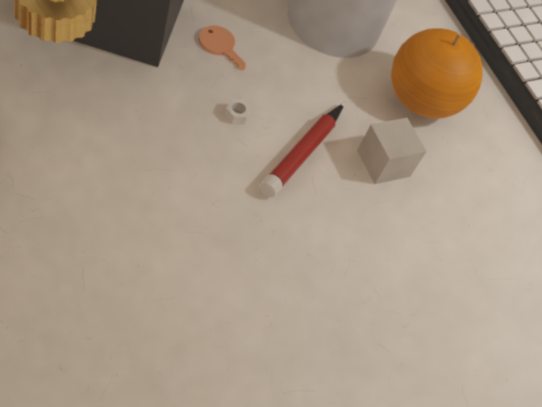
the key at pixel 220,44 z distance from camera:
620 millimetres.
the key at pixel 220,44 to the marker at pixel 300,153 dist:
116 millimetres.
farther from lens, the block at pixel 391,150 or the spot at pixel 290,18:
The spot at pixel 290,18.
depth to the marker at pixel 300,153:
568 millimetres.
